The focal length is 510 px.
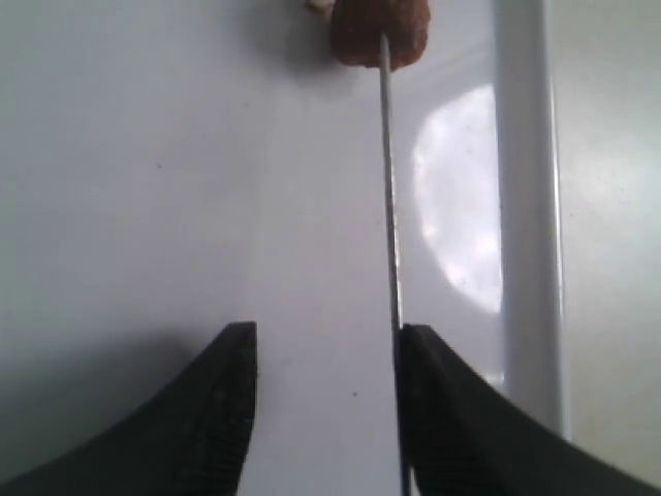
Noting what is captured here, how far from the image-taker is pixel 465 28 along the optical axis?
0.17 m

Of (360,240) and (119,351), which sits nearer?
(119,351)

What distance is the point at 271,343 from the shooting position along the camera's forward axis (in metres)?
0.14

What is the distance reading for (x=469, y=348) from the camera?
16.9cm

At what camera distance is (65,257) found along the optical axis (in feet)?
0.37

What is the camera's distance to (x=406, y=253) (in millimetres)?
157

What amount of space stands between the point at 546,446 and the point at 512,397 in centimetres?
11.4

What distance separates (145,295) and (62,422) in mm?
31

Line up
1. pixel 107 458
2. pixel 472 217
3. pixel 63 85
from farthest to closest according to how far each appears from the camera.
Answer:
1. pixel 472 217
2. pixel 63 85
3. pixel 107 458

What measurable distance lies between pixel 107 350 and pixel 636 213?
212 mm

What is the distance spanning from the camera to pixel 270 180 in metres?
0.14

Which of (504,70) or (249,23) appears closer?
(249,23)

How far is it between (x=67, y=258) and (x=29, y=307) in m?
0.01

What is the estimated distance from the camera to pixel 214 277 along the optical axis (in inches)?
5.03

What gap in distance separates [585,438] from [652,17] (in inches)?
7.31

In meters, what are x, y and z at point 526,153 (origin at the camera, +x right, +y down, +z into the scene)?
(0.069, -0.025, 0.179)

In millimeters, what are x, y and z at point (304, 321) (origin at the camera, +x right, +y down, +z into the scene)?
(-7, 27, 140)

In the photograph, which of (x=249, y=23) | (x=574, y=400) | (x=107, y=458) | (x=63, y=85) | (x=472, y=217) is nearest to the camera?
(x=107, y=458)

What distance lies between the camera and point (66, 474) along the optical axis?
60 mm

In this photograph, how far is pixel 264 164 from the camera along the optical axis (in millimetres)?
135

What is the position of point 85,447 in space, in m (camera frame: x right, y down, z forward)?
(-0.032, 0.029, 0.068)

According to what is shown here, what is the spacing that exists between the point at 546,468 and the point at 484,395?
21 millimetres

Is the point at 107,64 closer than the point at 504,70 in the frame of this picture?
Yes
